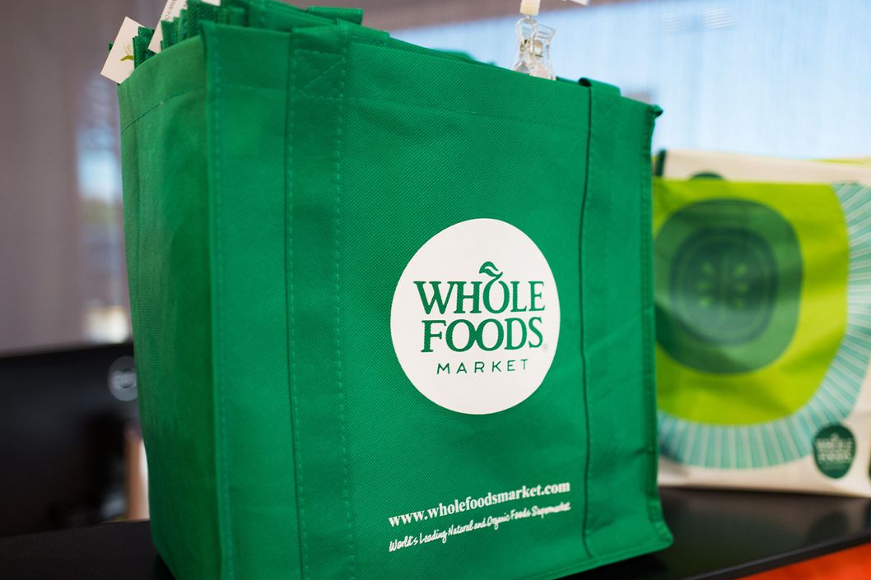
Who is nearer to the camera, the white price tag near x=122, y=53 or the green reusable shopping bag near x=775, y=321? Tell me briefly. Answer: Pretty sure it's the white price tag.
